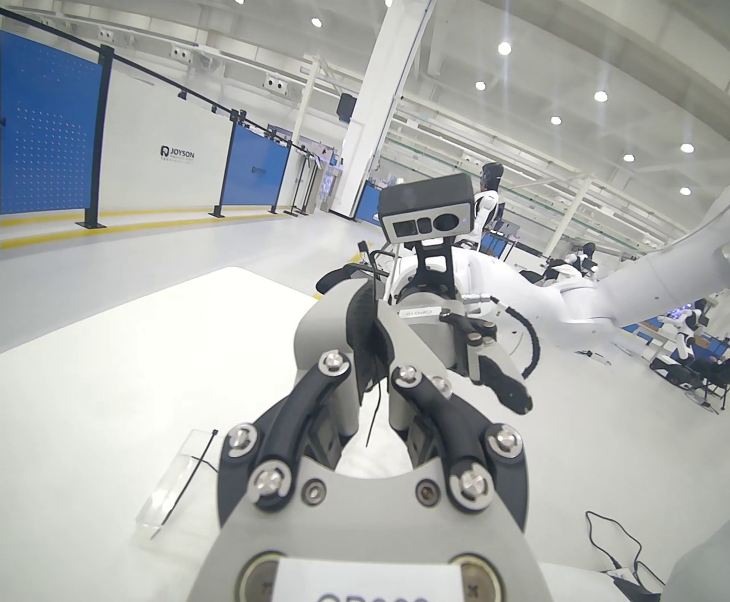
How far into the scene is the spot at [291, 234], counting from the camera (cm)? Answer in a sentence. The spot at [291, 234] is at a depth of 359.9 centimeters.
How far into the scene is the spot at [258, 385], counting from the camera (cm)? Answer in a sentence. The spot at [258, 385] is at a depth of 40.3 centimeters.
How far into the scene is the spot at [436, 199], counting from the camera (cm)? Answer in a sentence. The spot at [436, 199] is at a depth of 18.7 centimeters.
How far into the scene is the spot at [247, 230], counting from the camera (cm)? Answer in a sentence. The spot at [247, 230] is at a depth of 309.6 centimeters.
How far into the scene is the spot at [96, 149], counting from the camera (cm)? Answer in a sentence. The spot at [96, 149] is at a depth of 165.7 centimeters.
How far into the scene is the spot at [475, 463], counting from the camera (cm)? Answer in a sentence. The spot at [475, 463] is at a depth of 6.3 centimeters.
